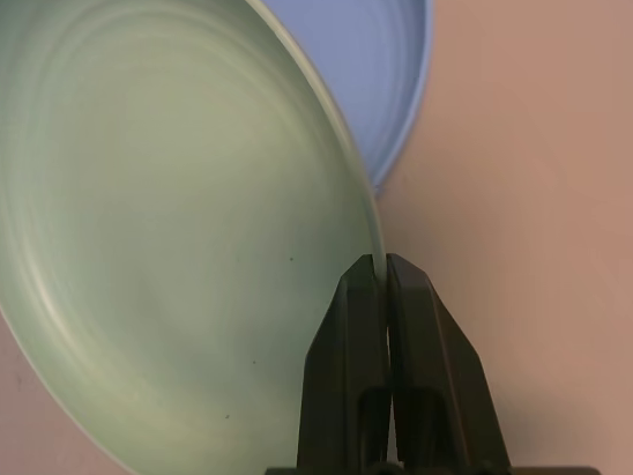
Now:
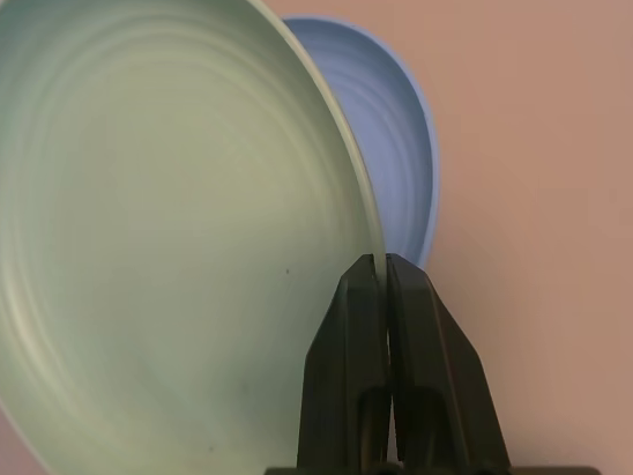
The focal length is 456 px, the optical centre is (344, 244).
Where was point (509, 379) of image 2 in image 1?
[488, 240]
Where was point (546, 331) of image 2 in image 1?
[526, 194]
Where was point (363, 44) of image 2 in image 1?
out of view
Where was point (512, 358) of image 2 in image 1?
[492, 221]
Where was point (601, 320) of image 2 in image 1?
[578, 183]
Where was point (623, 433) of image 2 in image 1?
[586, 285]
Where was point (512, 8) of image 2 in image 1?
out of view
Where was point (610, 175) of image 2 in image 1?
[603, 41]
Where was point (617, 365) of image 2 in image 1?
[588, 225]
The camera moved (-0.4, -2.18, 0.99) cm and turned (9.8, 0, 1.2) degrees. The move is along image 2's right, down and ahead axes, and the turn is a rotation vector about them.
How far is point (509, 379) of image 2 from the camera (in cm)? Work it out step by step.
Same point in image 1: (488, 240)
Lens distortion: small
With the camera's turn undone = (488, 240) rotated by (-9.8, 0, -1.2) degrees = (491, 316)
Disparity in y = 316 − 379 = -63 px
Pixels from centre = 316 − 244 = 72 px
Depth = (focal length × move down − pixels from centre × move ahead) / disparity = (456 × (-2.18) − 72 × 0.99) / (-63) = (-994.08 − 71.28) / (-63) = -1065.36 / (-63) = 16.9 cm
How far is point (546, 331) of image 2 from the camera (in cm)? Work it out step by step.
Same point in image 1: (526, 194)
Lens distortion: small
With the camera's turn undone = (526, 194) rotated by (-9.8, 0, -1.2) degrees = (525, 268)
Disparity in y = 268 − 331 = -63 px
Pixels from centre = 268 − 244 = 24 px
Depth = (focal length × move down − pixels from centre × move ahead) / disparity = (456 × (-2.18) − 24 × 0.99) / (-63) = (-994.08 − 23.76) / (-63) = -1017.84 / (-63) = 16.2 cm
